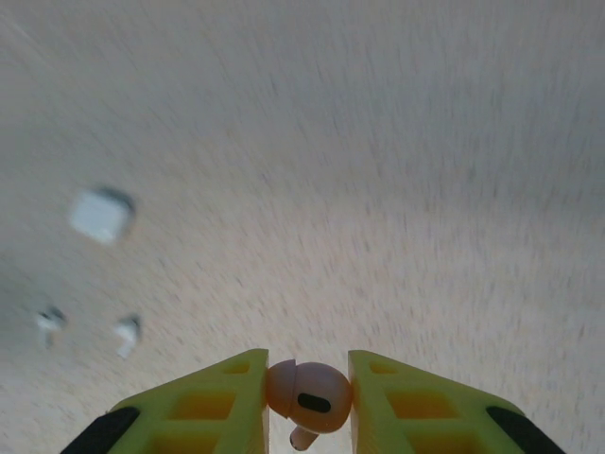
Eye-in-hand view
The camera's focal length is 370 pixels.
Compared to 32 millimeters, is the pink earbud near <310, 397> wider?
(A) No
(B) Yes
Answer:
(A) No
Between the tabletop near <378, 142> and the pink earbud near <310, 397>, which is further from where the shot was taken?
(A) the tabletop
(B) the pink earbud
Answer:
(A) the tabletop
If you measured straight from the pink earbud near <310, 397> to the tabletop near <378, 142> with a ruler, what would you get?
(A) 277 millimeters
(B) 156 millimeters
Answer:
(A) 277 millimeters
